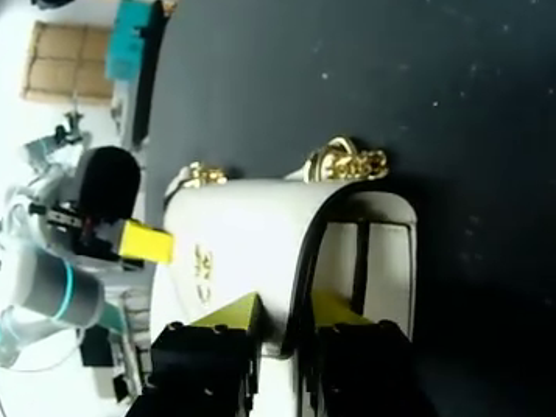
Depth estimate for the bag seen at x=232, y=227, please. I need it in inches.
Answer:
6.0in
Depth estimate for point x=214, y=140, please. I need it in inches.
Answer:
12.2in
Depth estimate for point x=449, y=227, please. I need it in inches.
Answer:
3.9in
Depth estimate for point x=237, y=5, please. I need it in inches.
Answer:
10.8in
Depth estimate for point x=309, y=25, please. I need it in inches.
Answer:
6.7in
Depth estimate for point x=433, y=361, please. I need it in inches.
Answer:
4.0in
